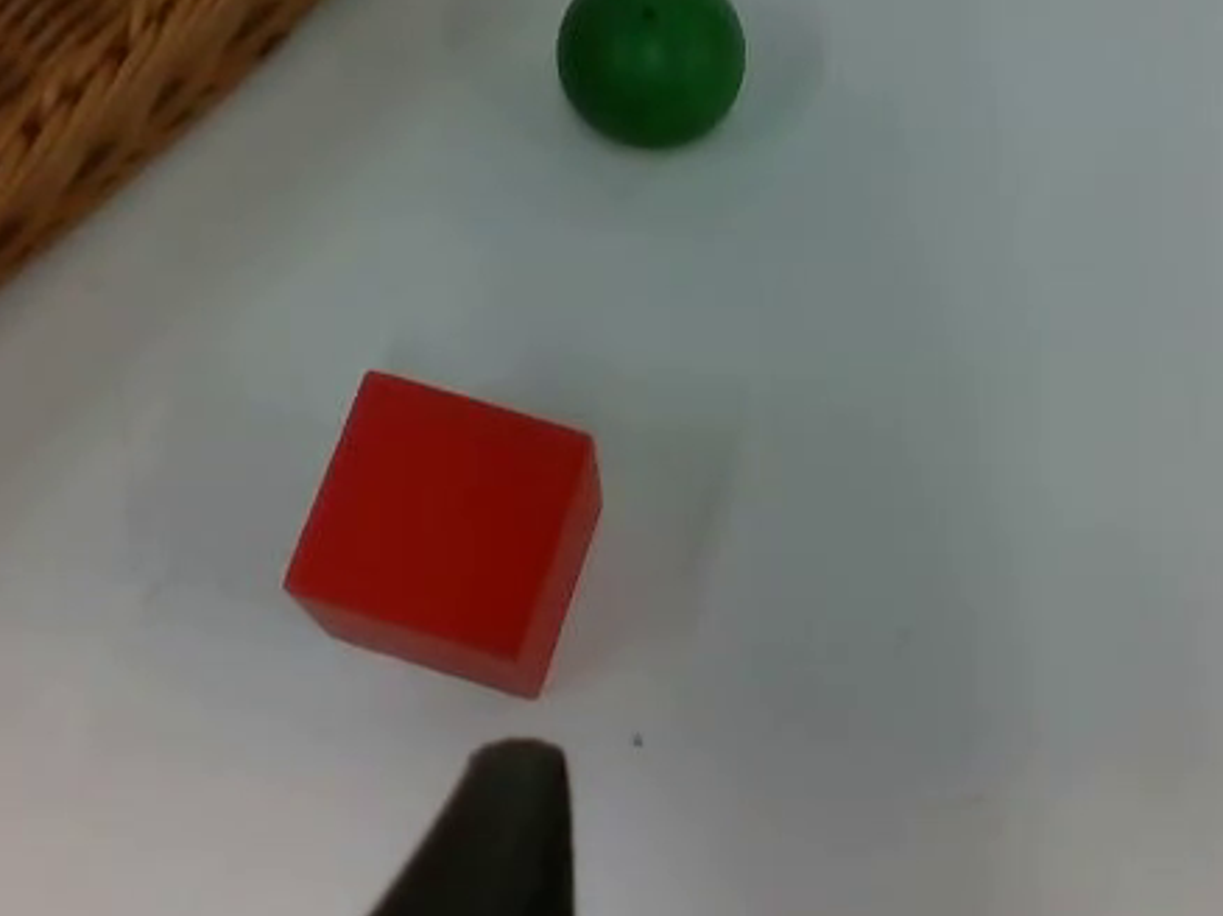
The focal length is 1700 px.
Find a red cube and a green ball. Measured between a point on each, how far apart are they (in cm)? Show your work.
Red cube: pixel (445, 532), depth ≈ 33.7 cm
Green ball: pixel (651, 51), depth ≈ 38.9 cm
Gap in the image plane ≈ 11.4 cm
Depth gap = 38.9 - 33.7 = 5.2 cm
Distance = sqrt(gap in the image plane^2 + depth gap^2) = sqrt(11.4^2 + 5.2^2) = 12.5 cm
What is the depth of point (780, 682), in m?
0.375
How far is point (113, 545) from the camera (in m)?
0.387
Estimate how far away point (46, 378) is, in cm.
40.1
